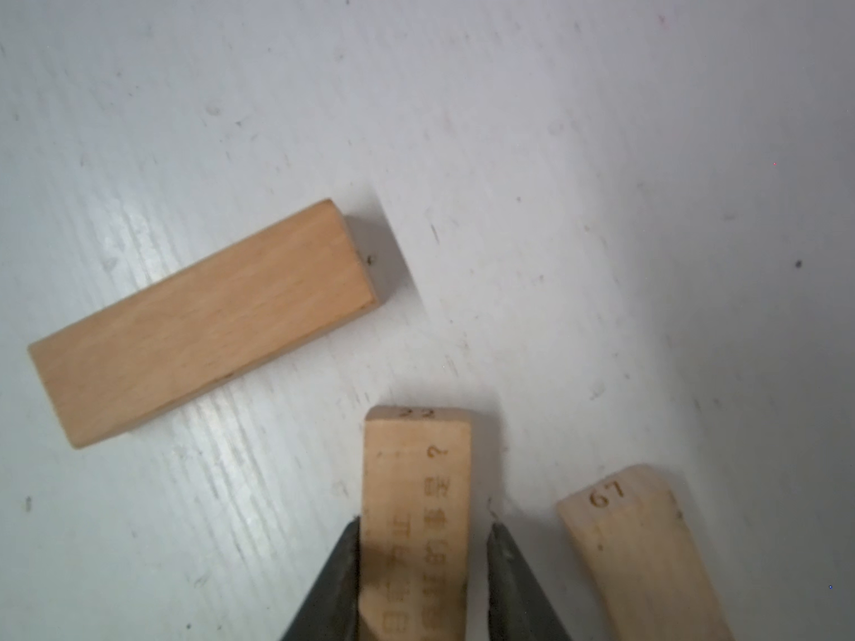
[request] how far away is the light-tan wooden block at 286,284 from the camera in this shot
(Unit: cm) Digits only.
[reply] 8.2
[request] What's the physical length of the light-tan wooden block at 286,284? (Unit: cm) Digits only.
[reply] 7.3
